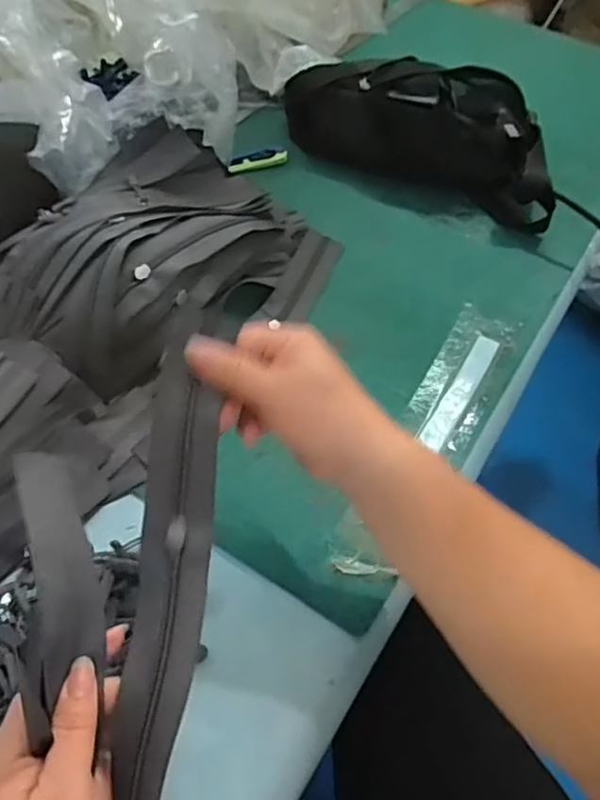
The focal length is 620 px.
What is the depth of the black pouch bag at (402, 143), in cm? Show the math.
Edges: (283, 91), (553, 191)
Physical span ≈ 31.2 cm
Span in pixels = √((553 − 283)² + (191 − 91)²) = 288 px
Distance = focal length × physical span ÷ span in pixels = 620 × 31.2 ÷ 288 = 67.2 cm
